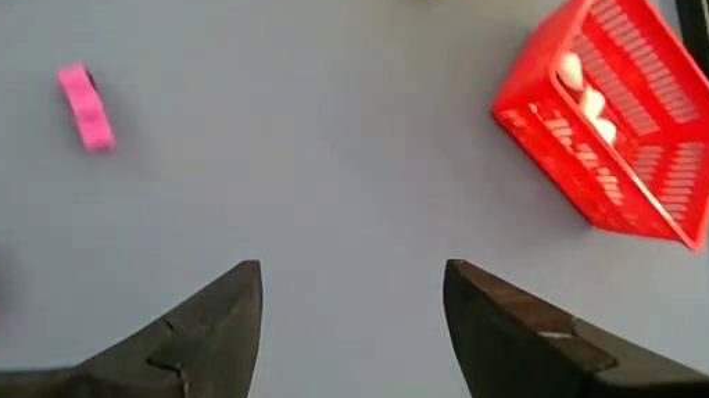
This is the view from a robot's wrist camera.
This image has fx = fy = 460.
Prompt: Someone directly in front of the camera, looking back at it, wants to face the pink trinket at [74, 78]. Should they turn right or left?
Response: Right.

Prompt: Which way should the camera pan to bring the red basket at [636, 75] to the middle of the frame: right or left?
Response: Right.

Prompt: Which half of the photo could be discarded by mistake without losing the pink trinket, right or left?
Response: Right.

